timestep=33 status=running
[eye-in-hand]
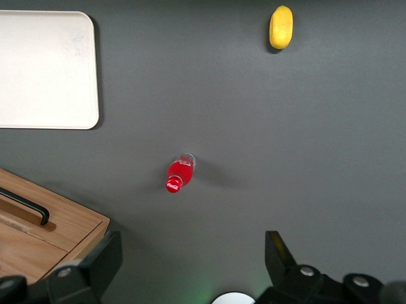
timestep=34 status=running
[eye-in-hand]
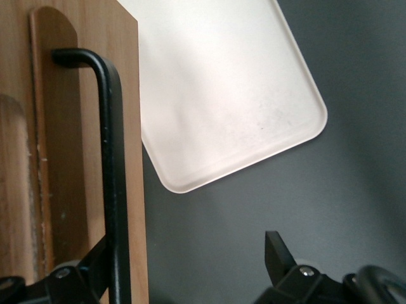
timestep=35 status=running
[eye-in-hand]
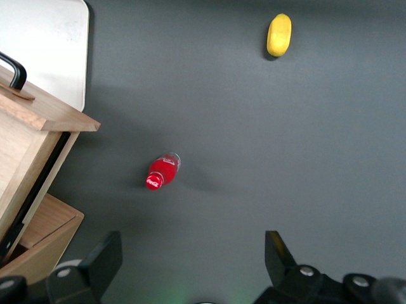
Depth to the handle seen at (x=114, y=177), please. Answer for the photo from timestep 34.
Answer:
The camera is 4.8 in from the handle seen at (x=114, y=177).
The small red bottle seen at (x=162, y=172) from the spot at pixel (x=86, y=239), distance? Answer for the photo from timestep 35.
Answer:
About 13.3 in apart.
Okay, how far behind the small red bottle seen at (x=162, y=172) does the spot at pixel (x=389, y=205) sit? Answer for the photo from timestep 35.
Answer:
My estimate is 6.5 in.
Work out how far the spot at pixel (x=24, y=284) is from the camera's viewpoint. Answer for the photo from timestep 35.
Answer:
The spot at pixel (x=24, y=284) sits about 3.7 in away.
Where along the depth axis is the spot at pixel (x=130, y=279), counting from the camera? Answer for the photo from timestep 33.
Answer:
Depth: 26.6 in.
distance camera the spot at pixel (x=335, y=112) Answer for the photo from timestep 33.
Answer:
Close to 23.2 in.
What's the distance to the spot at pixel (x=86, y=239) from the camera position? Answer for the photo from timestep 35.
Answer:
About 24.4 in from the camera.
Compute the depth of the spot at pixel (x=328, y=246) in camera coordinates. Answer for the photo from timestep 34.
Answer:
About 14.3 in.
